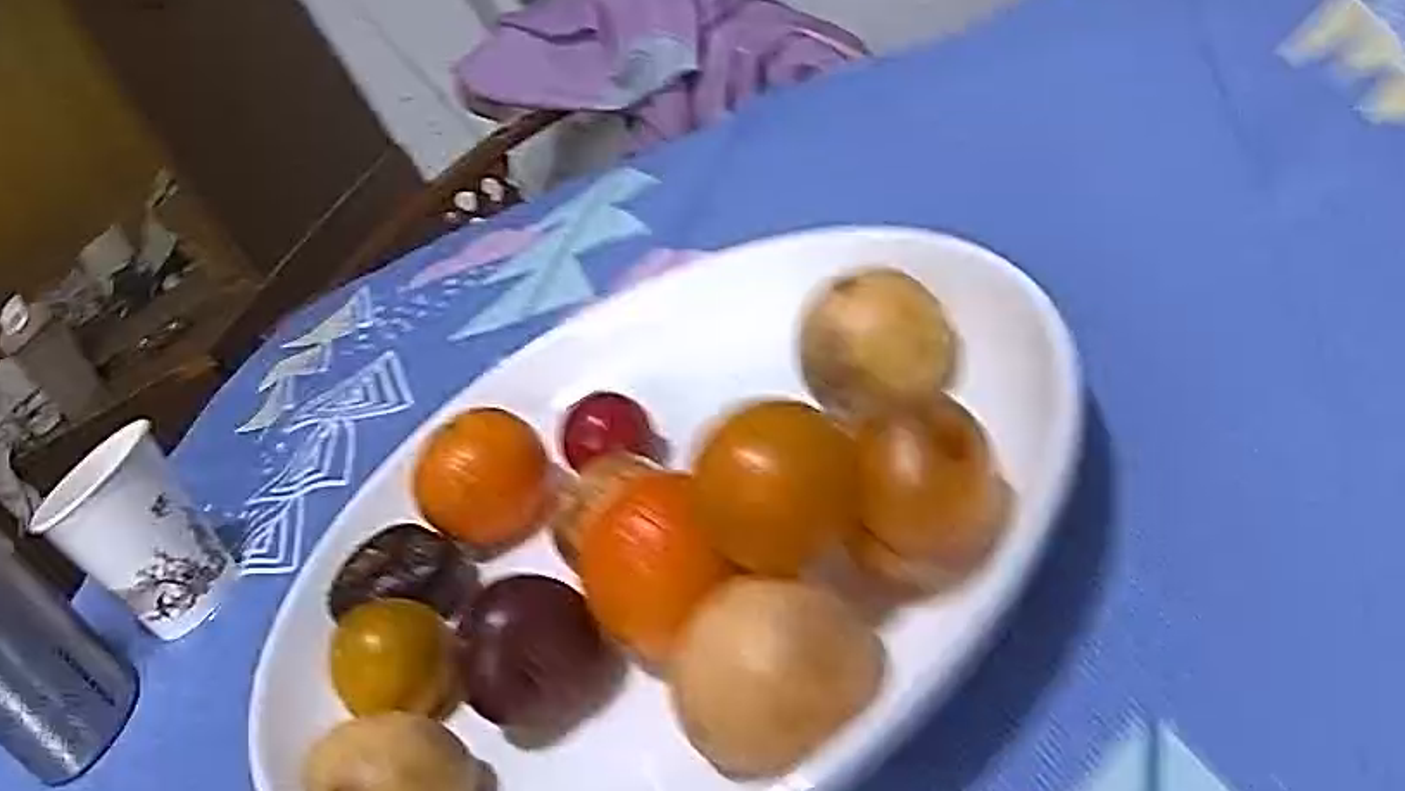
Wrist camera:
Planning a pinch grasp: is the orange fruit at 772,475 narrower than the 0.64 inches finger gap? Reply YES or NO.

NO

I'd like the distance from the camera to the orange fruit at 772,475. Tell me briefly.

The distance from the camera to the orange fruit at 772,475 is 8.7 inches.

